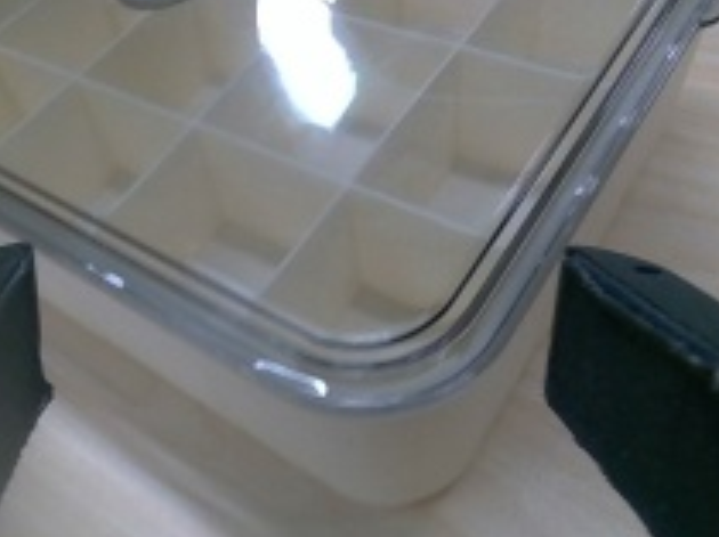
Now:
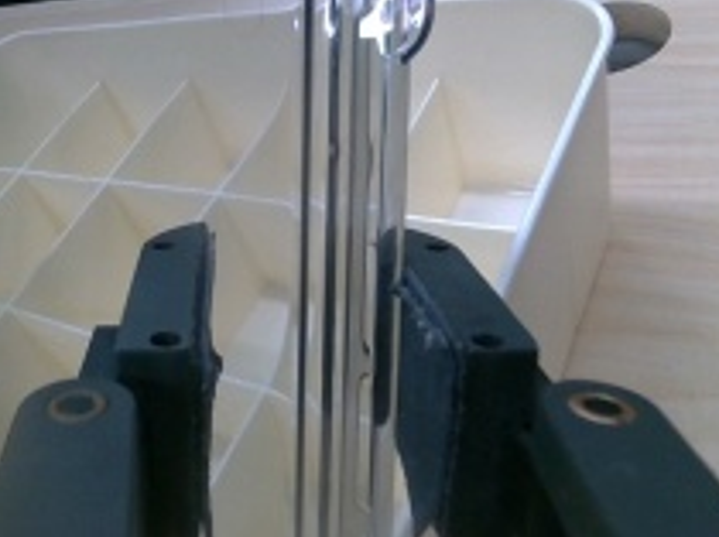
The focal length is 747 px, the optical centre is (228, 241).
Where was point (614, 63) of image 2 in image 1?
out of view
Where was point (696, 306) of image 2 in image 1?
out of view
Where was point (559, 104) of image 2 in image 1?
out of view
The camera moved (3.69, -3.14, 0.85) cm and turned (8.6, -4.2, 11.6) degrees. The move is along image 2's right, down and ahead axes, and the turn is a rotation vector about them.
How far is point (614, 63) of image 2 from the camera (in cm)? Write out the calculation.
In image 1: out of view, so can't triangulate
Estimated depth ≈ 29.0 cm
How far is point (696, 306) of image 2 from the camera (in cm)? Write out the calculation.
In image 1: out of view, so can't triangulate
Estimated depth ≈ 21.1 cm
